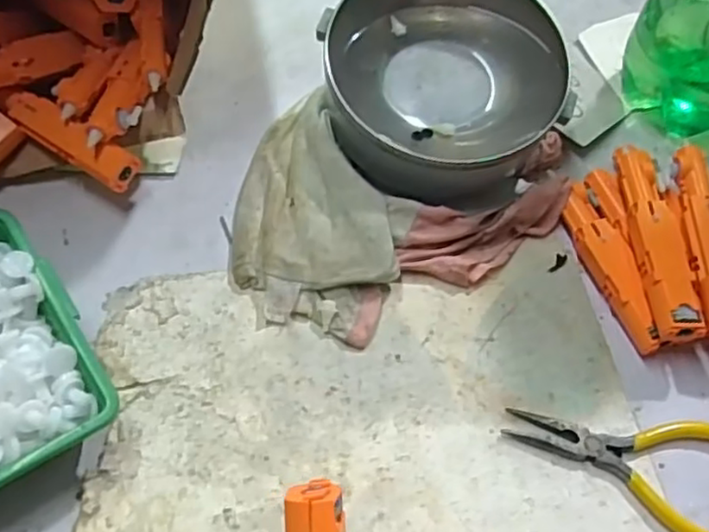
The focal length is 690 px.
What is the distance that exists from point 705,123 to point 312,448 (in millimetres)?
332

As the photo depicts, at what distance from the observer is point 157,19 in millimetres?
403

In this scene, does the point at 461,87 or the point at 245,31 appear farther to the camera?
the point at 245,31

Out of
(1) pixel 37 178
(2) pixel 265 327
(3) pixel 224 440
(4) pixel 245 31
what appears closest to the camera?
(3) pixel 224 440

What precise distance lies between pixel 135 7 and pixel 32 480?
261mm

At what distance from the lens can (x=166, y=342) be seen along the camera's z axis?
1.220 feet

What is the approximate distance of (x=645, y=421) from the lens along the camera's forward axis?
358mm

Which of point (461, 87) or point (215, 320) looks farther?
point (461, 87)

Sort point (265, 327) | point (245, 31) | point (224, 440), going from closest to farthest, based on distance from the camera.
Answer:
point (224, 440) < point (265, 327) < point (245, 31)

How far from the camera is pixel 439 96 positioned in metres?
0.430

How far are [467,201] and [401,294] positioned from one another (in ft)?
0.271

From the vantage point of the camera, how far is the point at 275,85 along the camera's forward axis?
0.478 m

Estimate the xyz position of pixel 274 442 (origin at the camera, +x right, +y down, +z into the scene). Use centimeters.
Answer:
(-3.9, 8.7, 34.5)

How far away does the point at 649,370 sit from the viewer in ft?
1.226

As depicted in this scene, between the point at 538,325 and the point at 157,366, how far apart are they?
208mm

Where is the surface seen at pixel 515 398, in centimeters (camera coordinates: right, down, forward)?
(8.5, 7.0, 36.4)

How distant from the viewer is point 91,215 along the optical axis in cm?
41.6

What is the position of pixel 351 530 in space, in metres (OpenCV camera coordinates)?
(-0.001, 0.123, 0.324)

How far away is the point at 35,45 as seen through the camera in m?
0.412

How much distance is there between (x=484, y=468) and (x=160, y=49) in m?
0.291

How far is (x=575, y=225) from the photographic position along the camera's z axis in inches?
16.03

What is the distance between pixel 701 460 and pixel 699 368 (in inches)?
2.12

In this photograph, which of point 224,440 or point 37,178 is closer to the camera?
point 224,440
